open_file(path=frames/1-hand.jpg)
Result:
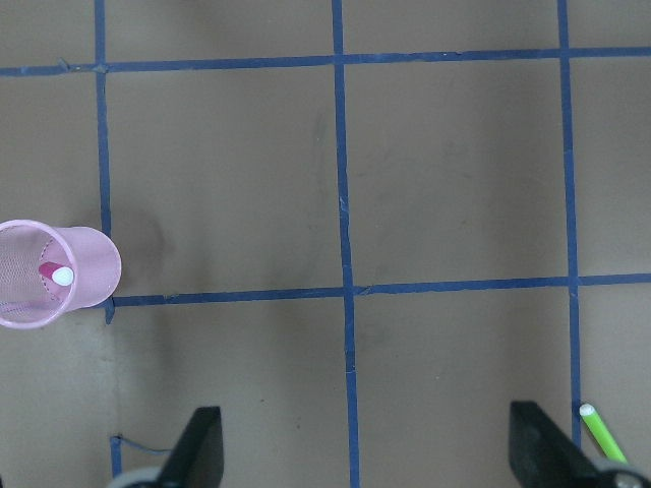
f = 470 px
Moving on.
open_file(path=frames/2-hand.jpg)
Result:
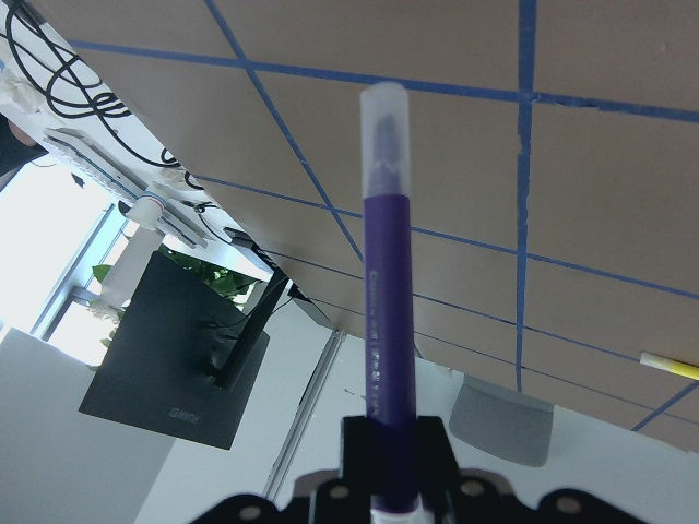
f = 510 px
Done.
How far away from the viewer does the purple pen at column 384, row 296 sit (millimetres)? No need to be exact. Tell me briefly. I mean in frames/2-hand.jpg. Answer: 152 millimetres from the camera.
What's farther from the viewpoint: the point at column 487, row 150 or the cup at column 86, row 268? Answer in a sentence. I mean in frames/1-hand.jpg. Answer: The point at column 487, row 150 is the more distant one.
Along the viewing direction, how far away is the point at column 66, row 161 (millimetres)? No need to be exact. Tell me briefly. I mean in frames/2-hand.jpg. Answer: Approximately 1182 millimetres.
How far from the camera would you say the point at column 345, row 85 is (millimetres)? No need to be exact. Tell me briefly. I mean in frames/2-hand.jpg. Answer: Looks like 413 millimetres.
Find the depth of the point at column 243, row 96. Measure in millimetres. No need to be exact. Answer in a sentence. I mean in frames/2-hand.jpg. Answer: The camera is 493 millimetres from the point at column 243, row 96.
